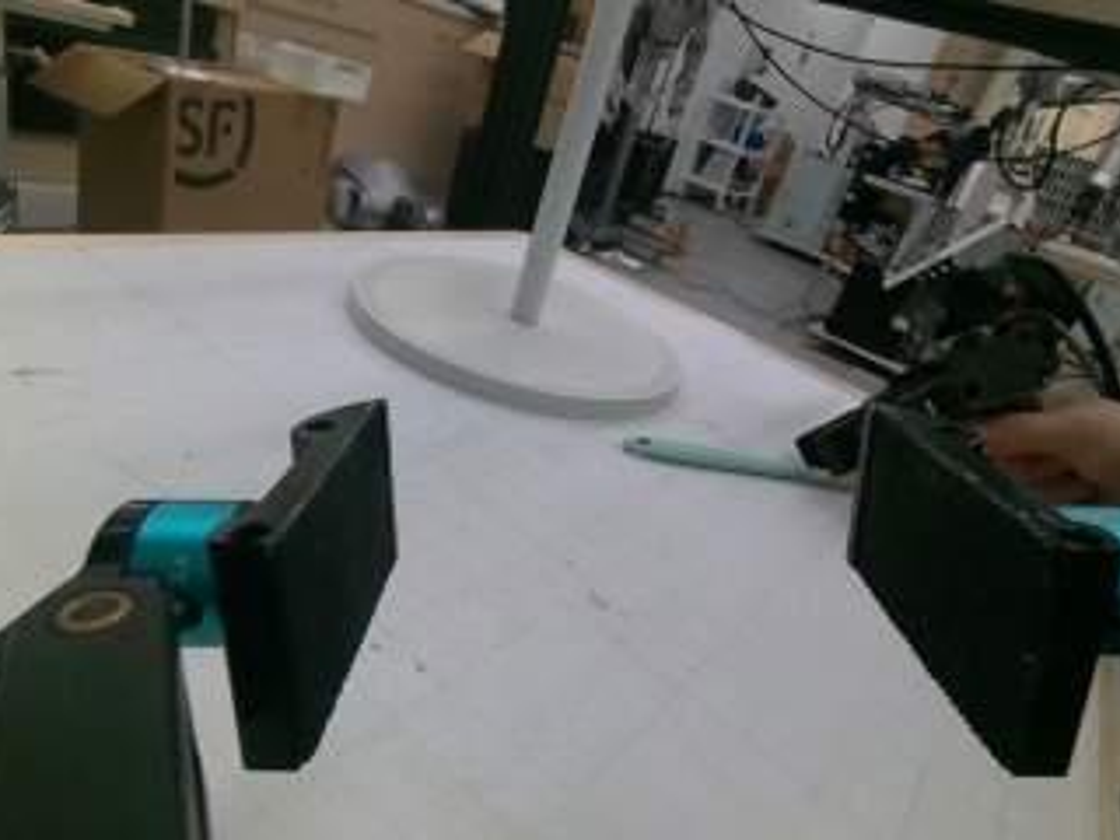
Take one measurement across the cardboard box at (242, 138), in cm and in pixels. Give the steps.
Actual size ≈ 55.2 cm
Opposite edges: (82, 138), (330, 138)
Size in the image = 330 − 82 = 248 px
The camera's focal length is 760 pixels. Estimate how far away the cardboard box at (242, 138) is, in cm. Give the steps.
Depth = focal length × actual size ÷ size in the image = 760 × 55.2 ÷ 248 = 169.2 cm
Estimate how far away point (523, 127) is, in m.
1.538
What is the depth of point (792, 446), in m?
0.447
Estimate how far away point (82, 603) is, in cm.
6.5
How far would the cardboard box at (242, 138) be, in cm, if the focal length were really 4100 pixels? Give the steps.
Depth = focal length × actual size ÷ size in the image = 4100 × 55.2 ÷ 248 = 912.6 cm
